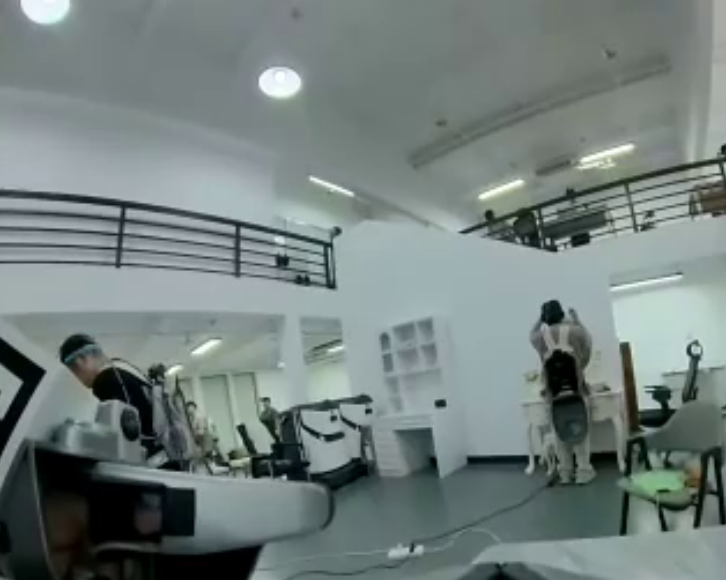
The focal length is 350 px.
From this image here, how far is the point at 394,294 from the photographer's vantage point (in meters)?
4.66

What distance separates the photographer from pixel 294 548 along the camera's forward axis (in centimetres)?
222.1

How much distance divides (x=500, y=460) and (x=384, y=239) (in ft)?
10.68

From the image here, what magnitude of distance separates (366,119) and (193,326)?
4.57m

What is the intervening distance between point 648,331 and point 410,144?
19.299ft

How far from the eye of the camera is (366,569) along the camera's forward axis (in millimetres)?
1683

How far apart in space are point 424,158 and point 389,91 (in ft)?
6.39

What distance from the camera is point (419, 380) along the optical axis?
4.07 metres

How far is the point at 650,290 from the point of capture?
411.5 centimetres

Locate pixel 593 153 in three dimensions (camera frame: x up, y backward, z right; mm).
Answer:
(3333, -6670, 4673)

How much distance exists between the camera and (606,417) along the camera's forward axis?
2.27 metres

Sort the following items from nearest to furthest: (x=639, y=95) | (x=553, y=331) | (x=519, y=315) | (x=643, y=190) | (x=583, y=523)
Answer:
1. (x=583, y=523)
2. (x=553, y=331)
3. (x=519, y=315)
4. (x=643, y=190)
5. (x=639, y=95)

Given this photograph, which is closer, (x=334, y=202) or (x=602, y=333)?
(x=602, y=333)

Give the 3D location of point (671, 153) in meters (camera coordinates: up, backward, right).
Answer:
(3.644, -5.933, 6.381)

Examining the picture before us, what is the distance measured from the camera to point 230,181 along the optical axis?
561.4cm

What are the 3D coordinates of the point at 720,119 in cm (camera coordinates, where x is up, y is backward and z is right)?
(335.2, -373.3, 520.6)

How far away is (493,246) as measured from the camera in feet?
12.62

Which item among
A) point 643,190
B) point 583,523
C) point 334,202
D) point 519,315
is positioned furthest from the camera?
point 334,202

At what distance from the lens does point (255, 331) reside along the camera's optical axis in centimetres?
565.9

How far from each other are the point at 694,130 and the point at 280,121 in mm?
7128

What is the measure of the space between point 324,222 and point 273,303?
10.814 feet

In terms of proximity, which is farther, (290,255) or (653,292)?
(290,255)

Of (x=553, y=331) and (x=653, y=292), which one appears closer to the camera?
(x=553, y=331)
